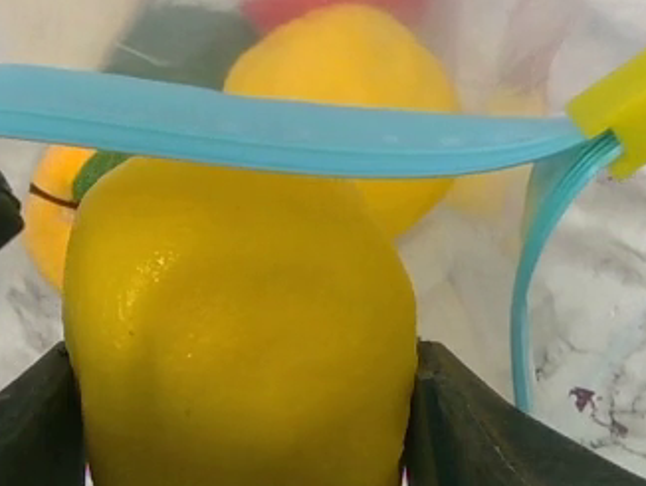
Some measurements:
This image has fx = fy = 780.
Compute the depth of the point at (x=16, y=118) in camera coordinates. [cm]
8.8 cm.
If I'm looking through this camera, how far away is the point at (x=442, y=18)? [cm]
31.2 cm.
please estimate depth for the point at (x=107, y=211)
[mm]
115 mm.
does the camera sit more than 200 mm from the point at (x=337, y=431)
No.
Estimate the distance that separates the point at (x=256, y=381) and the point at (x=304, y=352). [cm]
0.8 cm.
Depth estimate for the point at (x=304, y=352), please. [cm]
11.3 cm.
